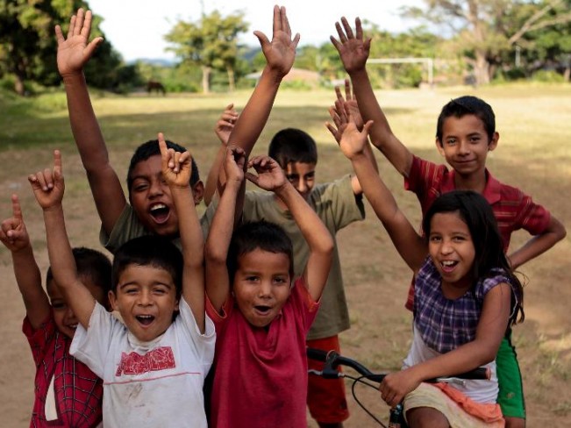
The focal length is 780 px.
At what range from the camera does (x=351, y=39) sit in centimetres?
314

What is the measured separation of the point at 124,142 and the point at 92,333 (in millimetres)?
14658

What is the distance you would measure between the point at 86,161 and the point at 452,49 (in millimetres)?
52540

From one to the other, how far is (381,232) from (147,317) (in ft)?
21.0

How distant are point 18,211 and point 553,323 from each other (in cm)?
457

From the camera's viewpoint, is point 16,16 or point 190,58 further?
point 190,58

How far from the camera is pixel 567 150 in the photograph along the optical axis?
14003mm

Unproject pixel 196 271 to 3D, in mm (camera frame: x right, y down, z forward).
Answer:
(-266, 172, 2339)

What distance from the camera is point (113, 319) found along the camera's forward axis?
2.39 meters

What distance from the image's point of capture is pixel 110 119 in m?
23.0

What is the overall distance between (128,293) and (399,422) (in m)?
0.93

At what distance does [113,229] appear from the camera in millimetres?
2652

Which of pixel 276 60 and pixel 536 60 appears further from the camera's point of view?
pixel 536 60

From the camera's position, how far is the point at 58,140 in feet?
56.8

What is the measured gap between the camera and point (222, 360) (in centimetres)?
237

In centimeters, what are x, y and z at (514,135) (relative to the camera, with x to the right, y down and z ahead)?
(489, -168, 1678)

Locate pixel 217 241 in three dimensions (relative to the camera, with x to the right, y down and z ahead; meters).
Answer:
(-0.20, 0.08, 2.31)

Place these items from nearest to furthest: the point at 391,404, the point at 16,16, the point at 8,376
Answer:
the point at 391,404 < the point at 8,376 < the point at 16,16

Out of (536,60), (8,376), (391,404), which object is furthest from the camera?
(536,60)

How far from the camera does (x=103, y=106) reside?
29.6 meters

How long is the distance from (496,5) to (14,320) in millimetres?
49116

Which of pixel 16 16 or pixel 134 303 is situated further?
pixel 16 16

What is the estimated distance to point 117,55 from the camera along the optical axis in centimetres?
4935
